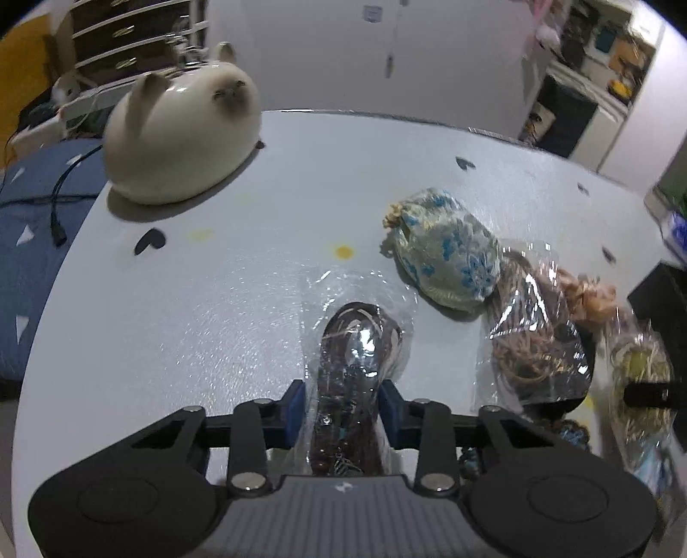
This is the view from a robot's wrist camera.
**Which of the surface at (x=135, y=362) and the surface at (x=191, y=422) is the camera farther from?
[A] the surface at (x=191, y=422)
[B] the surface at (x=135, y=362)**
[B]

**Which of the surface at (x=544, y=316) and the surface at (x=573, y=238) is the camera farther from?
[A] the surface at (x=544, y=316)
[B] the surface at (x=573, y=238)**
[B]

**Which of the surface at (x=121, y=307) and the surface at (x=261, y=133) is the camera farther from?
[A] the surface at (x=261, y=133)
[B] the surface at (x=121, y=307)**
[A]

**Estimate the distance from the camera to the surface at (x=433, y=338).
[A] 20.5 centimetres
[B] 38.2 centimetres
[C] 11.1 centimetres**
[A]

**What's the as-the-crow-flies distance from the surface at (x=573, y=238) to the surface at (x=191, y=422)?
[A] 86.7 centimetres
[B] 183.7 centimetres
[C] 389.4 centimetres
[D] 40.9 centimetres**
[D]

